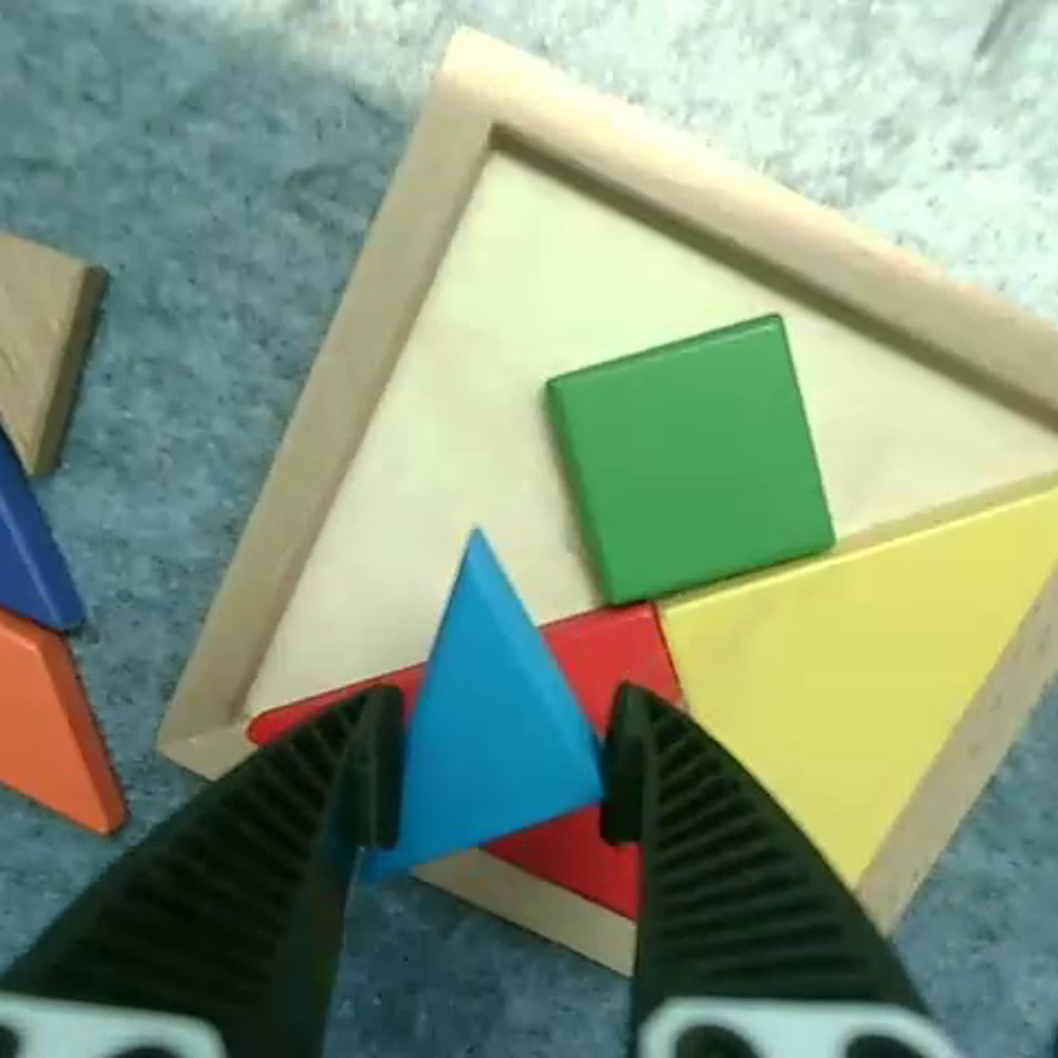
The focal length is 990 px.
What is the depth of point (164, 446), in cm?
15.9
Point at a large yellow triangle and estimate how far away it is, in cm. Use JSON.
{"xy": [871, 664], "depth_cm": 14.9}
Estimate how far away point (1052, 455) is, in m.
0.146
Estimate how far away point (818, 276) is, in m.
0.139
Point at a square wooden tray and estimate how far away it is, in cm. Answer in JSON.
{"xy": [369, 331], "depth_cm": 14.5}
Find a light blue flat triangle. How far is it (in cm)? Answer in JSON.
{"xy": [483, 686], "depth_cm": 11.1}
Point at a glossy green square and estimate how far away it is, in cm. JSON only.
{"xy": [688, 457], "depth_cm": 14.2}
